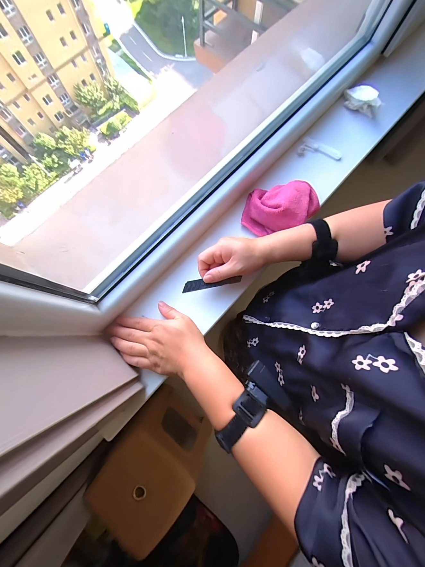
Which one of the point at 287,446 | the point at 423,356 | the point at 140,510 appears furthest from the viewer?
the point at 140,510

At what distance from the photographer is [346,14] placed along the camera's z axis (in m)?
0.695

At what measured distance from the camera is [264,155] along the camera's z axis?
0.416 m

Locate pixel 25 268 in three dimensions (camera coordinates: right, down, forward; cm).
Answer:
(-35.2, -2.9, 42.7)

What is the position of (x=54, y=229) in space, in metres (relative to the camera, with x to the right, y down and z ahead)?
(-0.317, -0.109, 0.455)

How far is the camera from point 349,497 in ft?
0.656

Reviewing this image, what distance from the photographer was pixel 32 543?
49.5cm

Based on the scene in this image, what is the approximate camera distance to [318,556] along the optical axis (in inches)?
7.73

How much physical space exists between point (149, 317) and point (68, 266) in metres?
0.179

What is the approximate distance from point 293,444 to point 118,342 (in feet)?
0.919

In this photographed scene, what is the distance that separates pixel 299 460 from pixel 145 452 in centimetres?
71.0

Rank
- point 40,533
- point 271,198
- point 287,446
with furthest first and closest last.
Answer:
1. point 40,533
2. point 271,198
3. point 287,446

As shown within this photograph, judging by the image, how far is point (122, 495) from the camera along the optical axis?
73.3 centimetres

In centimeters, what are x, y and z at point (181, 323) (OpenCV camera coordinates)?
(-4.8, 6.3, 35.3)

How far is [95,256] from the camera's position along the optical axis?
41.4 centimetres

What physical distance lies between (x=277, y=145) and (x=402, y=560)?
1.725 ft

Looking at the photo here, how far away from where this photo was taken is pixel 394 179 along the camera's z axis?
5.249 ft

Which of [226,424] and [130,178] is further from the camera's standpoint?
[130,178]

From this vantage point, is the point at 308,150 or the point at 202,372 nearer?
the point at 202,372

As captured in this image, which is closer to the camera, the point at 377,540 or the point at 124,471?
the point at 377,540

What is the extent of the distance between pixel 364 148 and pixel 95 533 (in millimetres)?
1782

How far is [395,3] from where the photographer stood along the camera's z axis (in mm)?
395

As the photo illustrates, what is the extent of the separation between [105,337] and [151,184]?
291 millimetres
